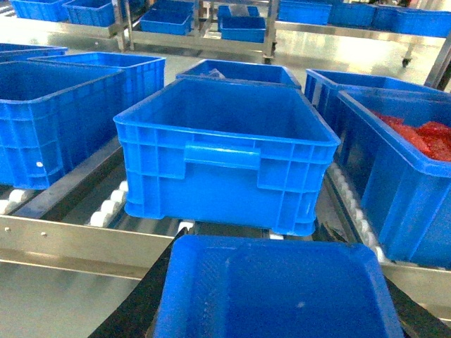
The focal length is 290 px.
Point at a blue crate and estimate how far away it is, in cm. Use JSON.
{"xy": [221, 158], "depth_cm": 38.0}
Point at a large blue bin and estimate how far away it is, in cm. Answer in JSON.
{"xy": [403, 186], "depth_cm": 39.2}
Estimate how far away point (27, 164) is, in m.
0.481
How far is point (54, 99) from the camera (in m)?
0.488
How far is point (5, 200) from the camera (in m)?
0.504
